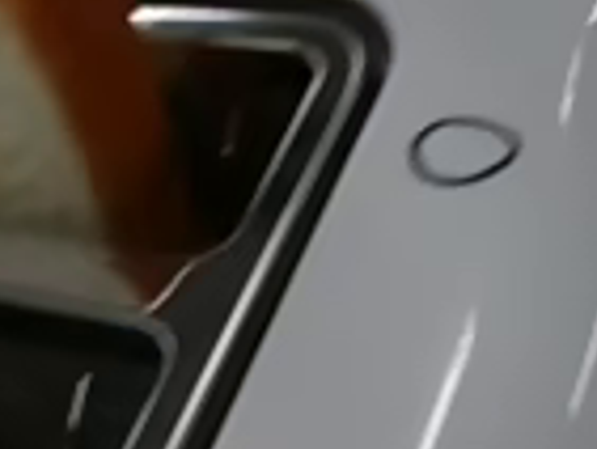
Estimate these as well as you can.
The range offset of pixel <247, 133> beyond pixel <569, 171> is 3.4 centimeters.
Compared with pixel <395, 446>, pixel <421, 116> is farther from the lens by 3.0 centimeters.
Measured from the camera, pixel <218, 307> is 15.4 centimeters away.
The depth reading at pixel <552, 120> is 16.0 centimeters.
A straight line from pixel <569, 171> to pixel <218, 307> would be 4.5 centimeters long.
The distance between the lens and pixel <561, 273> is 14.6 centimeters.
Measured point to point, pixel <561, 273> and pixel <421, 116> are 3.1 centimeters apart.
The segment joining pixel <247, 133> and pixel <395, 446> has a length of 6.7 centimeters.
